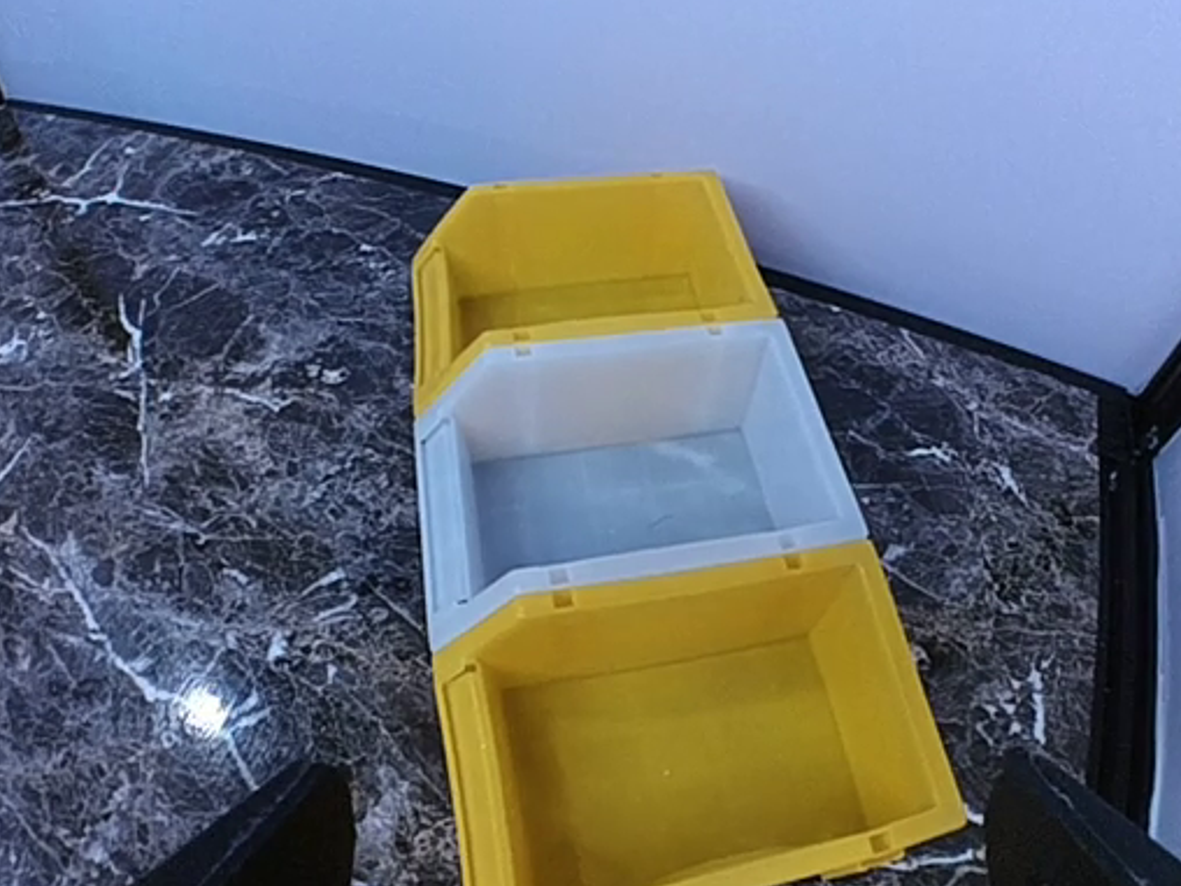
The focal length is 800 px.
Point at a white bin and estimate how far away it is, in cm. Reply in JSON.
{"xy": [649, 454], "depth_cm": 41.5}
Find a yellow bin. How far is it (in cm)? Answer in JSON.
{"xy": [670, 745], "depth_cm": 32.4}
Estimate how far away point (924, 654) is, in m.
0.36
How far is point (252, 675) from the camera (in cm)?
32.2
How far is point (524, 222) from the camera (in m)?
0.43
